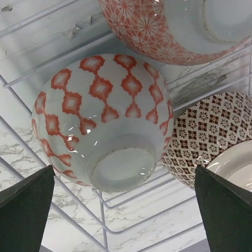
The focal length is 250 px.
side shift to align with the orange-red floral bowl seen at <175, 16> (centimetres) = right 2.6
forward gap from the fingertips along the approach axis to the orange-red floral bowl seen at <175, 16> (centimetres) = 4.1
